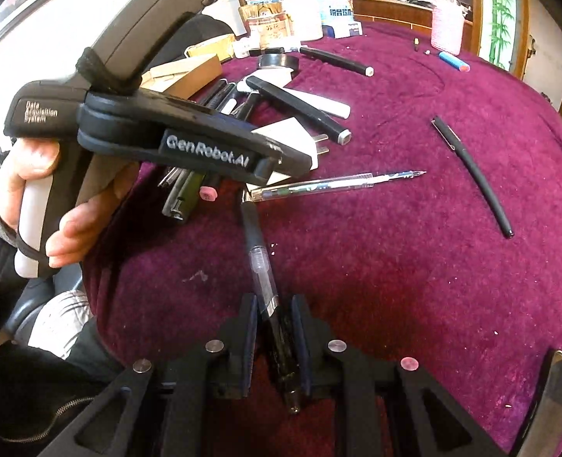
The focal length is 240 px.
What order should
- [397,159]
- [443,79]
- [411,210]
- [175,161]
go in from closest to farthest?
[175,161] → [411,210] → [397,159] → [443,79]

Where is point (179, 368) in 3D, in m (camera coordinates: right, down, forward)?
(-0.034, 0.046, 0.064)

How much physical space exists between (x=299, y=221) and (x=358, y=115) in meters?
0.14

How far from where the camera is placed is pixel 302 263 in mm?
140

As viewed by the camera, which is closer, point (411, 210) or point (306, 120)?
point (411, 210)

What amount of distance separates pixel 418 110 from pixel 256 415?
1.007ft

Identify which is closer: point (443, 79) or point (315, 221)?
point (315, 221)

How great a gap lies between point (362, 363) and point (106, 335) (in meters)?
0.17

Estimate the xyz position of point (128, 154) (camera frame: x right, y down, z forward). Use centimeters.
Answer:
(-5.1, -2.6, 6.6)

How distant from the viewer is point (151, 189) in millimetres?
196

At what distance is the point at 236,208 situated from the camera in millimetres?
170

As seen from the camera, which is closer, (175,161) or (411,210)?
(175,161)

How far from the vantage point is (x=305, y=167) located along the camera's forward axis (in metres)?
0.16

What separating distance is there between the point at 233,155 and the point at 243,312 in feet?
0.21

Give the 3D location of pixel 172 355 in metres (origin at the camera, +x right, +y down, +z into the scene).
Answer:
(-0.066, 0.077, 0.119)

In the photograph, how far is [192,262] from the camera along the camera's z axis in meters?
0.15

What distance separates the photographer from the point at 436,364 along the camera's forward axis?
9.3cm

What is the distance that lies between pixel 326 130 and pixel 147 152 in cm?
16.1

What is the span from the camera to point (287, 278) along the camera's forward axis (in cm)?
13.7

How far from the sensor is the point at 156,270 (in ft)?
0.50

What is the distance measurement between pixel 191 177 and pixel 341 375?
0.17 meters

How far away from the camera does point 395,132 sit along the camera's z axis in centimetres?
19.3

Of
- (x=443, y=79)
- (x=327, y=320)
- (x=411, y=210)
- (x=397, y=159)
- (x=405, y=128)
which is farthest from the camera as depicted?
(x=443, y=79)
